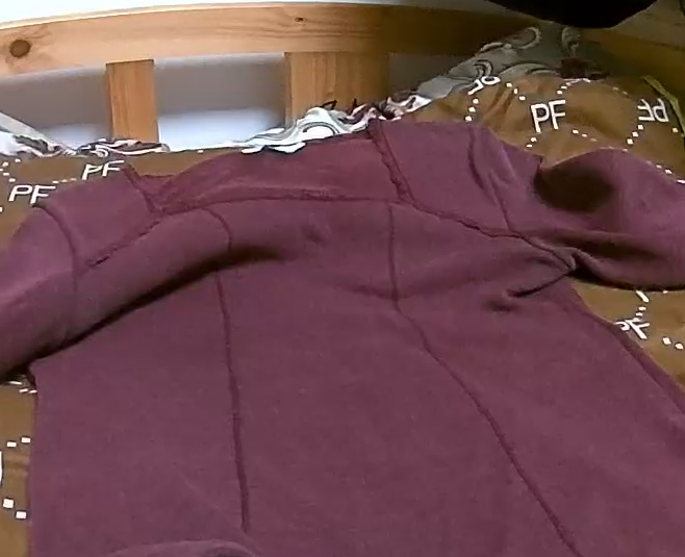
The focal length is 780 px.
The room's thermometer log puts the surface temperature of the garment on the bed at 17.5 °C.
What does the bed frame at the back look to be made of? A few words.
Light, knotty wood
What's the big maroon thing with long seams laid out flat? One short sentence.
It's a piece of clothing, probably a long-sleeved top.
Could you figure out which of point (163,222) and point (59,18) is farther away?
point (59,18)
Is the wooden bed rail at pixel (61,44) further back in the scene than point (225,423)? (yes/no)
yes
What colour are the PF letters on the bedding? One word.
White
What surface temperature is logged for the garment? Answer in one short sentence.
The garment's logged surface temperature is 17.5 °C.
